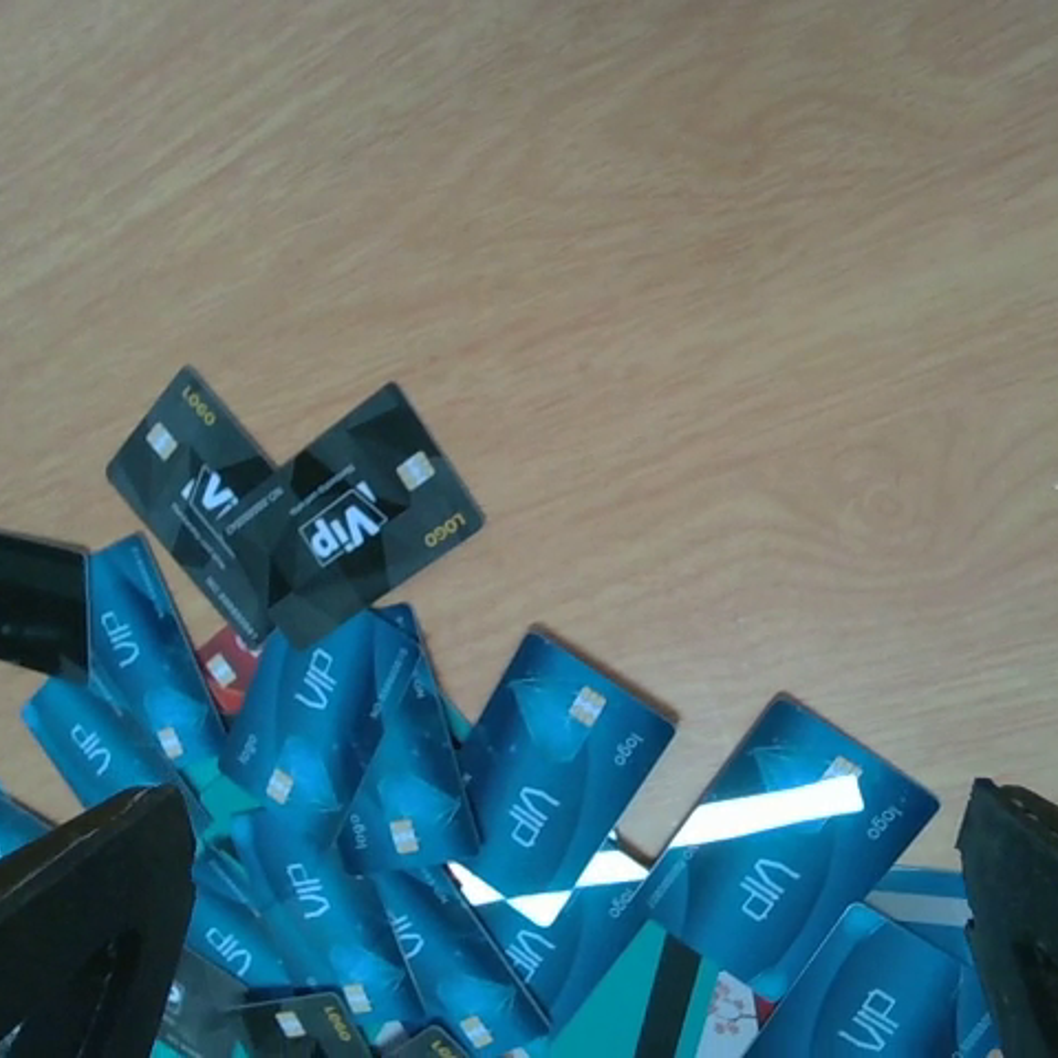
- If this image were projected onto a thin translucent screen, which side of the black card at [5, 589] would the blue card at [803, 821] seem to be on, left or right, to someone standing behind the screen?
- Left.
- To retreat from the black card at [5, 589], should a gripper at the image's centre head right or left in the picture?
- Right.
